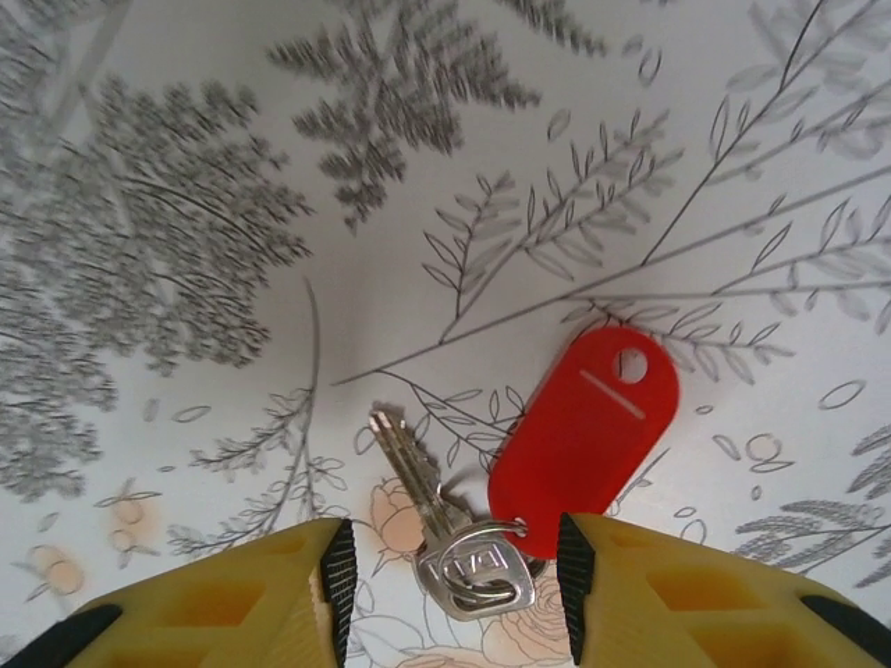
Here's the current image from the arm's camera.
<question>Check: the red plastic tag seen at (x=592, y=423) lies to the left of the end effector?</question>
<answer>No.</answer>
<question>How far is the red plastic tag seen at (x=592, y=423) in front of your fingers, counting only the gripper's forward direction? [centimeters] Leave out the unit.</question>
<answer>1.7</answer>
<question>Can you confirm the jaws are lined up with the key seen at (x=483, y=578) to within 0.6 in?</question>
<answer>No.</answer>
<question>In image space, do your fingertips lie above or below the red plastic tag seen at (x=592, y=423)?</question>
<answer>Below.</answer>
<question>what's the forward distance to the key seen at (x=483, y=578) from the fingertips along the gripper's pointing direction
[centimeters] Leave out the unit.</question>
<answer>1.5</answer>
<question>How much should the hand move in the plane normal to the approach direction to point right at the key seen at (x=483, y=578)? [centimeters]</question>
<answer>right 0.6; down 2.7</answer>
